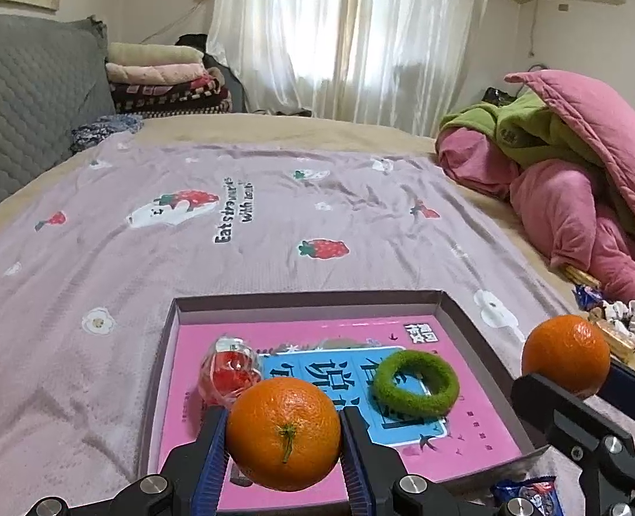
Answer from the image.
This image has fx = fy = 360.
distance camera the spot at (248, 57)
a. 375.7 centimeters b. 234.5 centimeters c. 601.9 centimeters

b. 234.5 centimeters

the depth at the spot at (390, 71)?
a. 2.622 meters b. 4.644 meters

a. 2.622 meters

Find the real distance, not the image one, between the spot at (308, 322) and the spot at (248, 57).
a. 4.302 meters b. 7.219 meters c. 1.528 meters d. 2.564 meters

d. 2.564 meters

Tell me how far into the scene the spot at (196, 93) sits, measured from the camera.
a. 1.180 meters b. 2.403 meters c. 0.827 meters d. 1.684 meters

d. 1.684 meters

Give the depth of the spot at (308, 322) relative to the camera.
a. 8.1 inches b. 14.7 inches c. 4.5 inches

b. 14.7 inches

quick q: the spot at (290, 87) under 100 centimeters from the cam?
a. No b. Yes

a. No

